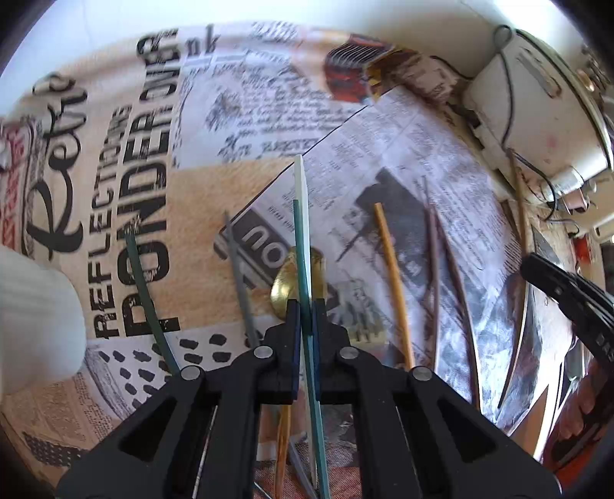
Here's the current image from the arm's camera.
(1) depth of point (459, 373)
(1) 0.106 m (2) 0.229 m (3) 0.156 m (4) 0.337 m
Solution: (3) 0.156 m
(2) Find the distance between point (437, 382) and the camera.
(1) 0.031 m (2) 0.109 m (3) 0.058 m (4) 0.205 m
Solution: (3) 0.058 m
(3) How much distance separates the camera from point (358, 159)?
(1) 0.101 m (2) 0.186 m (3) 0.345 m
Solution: (2) 0.186 m
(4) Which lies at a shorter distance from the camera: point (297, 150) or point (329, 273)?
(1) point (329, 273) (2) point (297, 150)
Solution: (1) point (329, 273)
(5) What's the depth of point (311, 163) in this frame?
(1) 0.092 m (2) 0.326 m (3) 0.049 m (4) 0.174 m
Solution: (4) 0.174 m
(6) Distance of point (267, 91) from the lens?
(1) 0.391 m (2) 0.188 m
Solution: (2) 0.188 m
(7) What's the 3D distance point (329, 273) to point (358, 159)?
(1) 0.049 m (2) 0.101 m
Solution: (2) 0.101 m
